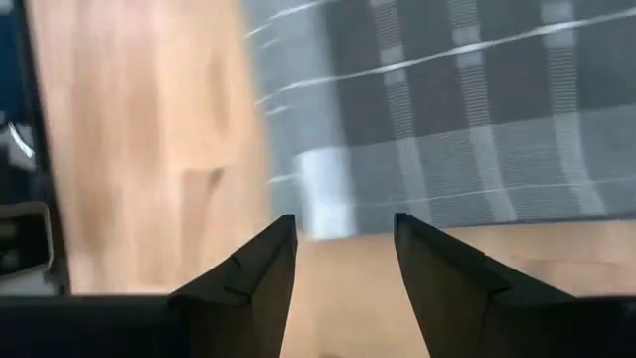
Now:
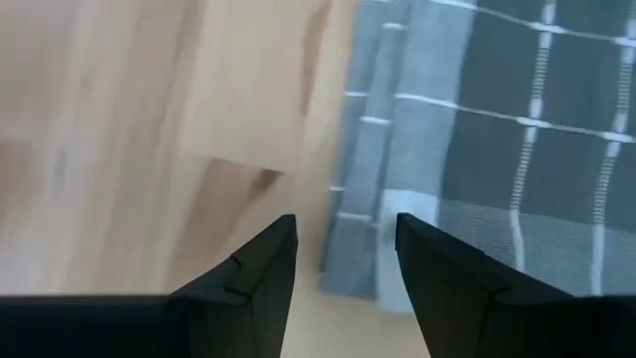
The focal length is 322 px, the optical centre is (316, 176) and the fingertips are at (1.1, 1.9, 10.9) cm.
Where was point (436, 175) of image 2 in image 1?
[335, 132]
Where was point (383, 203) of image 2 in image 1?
[300, 164]
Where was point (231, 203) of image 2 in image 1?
[199, 198]
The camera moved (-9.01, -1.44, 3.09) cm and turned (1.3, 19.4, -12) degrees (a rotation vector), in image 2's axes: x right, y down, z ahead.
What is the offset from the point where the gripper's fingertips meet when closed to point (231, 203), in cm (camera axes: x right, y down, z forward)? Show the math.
Same point in image 1: (199, 198)
Lens distortion: small
With the camera's turn undone = (199, 198) rotated by (-1.3, -19.4, 12) degrees = (49, 168)
Shift in x = 49 − 231 = -182 px
Pixels from centre = 49 − 316 = -267 px
Depth = (focal length × move right − pixels from centre × move ahead) / shift = (322 × (-9.01) − (-267) × 3.09) / (-182) = (-2901.22 − (-825.03)) / (-182) = -2076.19 / (-182) = 11.4 cm
Right of the camera = (x − centre x) × depth / focal length = (231 − 316) × 11.4 / 322 = -3.0 cm
Down from the camera = (y − centre y) × depth / focal length = (203 − 176) × 11.4 / 322 = 1.0 cm
From the fingertips = (right, down, depth) − fingertips = (-3.0, 1.0, 11.4) − (1.1, 1.9, 10.9) = (-4.1, -0.9, 0.5) cm
If I closed now, would that point be between the fingertips? maybe
